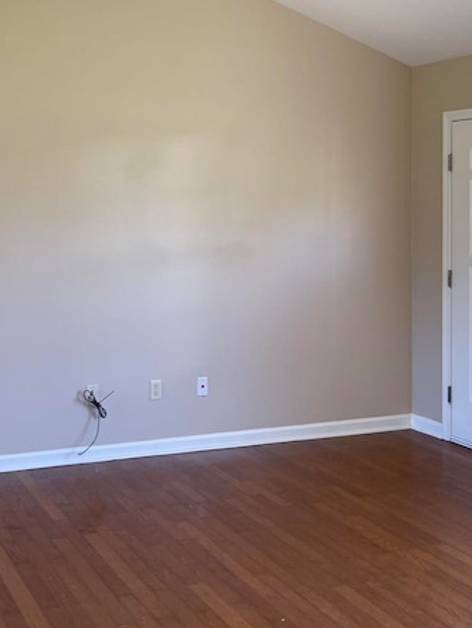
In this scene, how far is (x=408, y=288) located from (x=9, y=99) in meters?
2.93

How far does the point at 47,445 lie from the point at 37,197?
142 cm

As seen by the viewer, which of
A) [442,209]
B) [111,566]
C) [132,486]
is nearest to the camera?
[111,566]

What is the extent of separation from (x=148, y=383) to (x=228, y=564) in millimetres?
1627

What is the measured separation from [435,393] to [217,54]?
2.61 meters

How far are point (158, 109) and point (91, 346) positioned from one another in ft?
4.77

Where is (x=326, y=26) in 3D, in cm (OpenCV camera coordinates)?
(59, -185, 541)

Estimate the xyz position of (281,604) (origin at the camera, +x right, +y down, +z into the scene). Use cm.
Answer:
(16, 108, 341)

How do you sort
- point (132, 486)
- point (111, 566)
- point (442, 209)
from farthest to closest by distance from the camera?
1. point (442, 209)
2. point (132, 486)
3. point (111, 566)

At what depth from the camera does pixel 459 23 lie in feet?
15.7

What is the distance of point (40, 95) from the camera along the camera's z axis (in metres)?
4.68

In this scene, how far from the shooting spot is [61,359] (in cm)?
491

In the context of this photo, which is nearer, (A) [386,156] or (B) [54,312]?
(B) [54,312]

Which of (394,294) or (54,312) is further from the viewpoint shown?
(394,294)

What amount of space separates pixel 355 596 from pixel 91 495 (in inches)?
62.1

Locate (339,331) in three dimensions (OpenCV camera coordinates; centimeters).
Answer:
(66, 10, 572)

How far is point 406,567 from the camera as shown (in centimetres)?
379

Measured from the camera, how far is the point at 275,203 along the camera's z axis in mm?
5416

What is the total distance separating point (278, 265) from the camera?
17.9 ft

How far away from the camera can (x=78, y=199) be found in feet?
15.9

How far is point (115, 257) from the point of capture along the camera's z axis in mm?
4982

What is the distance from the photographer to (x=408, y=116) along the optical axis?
5.78 meters

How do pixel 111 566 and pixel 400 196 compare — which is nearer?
pixel 111 566
